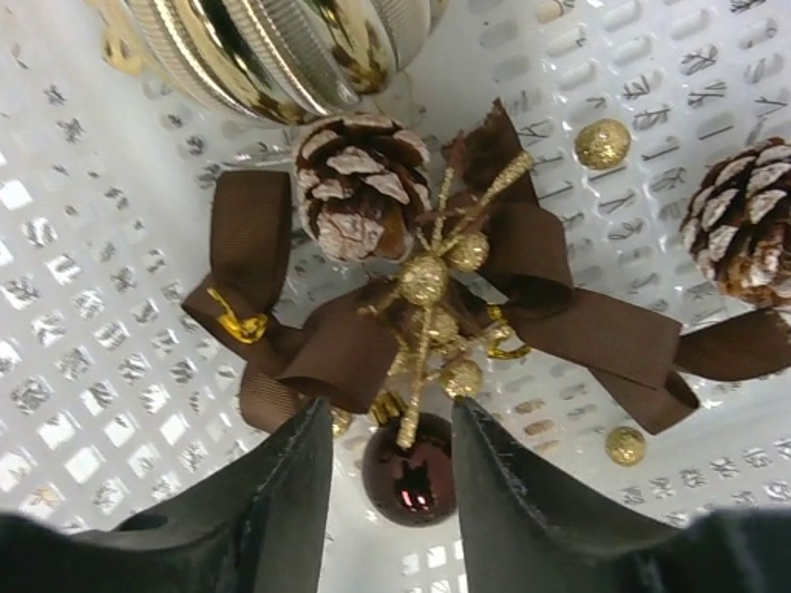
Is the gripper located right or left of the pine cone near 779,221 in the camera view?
left
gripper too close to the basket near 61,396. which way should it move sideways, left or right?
right
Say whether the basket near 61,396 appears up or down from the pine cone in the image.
down
